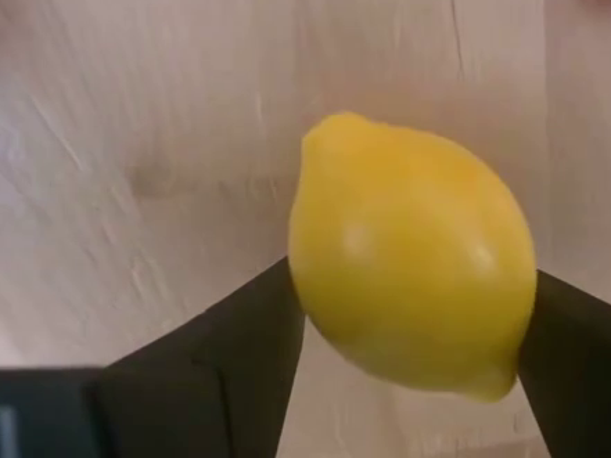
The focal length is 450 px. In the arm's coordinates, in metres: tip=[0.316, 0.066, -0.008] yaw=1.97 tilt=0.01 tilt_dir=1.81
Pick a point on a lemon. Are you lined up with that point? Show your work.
Lemon: at (410, 253)
Spot straight below the gripper: (408, 282)
Gap right in the picture ≈ -0.003 m
Gap up in the picture ≈ 0.022 m
Picture right, in the arm's axes = (cos(yaw), sin(yaw)) = (cos(1.97), sin(1.97)) = (-0.389, 0.921)
Picture up, in the arm's axes = (-sin(yaw), cos(yaw)) = (-0.921, -0.389)
Move = gap right × picture right + gap up × picture up = -0.003 × (-0.389, 0.921) + 0.022 × (-0.921, -0.389) = (-0.019, -0.011) m
Target = tip + move = (0.316, 0.066) + (-0.019, -0.011) = (0.297, 0.055) m
Length of the move = √((-0.019)² + (-0.011)²) = 0.022 m
Lined up (within 0.02 m)? 0.022 ≥ 0.02, so no
